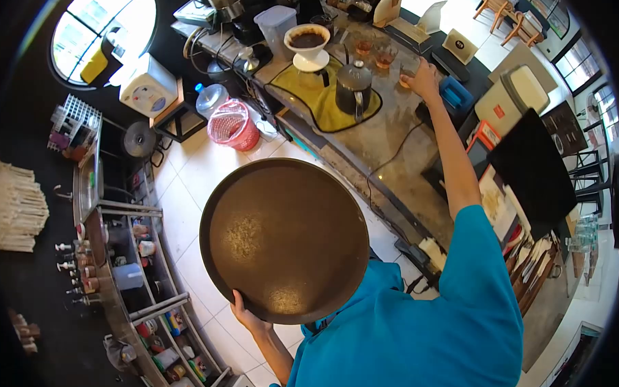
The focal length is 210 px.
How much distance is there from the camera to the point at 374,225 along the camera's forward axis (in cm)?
147.1

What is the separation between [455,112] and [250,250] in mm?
645

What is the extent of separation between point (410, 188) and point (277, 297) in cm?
44.0

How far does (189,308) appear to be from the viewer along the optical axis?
145.1 cm

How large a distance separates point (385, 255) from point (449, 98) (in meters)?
1.105

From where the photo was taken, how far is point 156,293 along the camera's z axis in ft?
4.293

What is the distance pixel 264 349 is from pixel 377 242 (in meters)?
1.163

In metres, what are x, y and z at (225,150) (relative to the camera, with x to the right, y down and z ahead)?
(-0.760, -0.397, 1.765)

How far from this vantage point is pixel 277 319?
40.1 cm

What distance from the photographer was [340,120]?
0.573 meters

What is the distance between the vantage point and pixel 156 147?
175.7 centimetres

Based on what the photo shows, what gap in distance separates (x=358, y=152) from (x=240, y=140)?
3.460 feet

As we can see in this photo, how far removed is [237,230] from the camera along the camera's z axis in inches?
16.18

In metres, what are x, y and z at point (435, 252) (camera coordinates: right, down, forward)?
(0.362, 0.165, 0.501)

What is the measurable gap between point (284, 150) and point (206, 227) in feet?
3.896

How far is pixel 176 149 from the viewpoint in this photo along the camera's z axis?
172.4cm

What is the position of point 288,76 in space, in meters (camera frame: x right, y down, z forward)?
(-0.067, -0.388, 0.611)

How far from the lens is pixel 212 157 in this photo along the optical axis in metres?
1.719
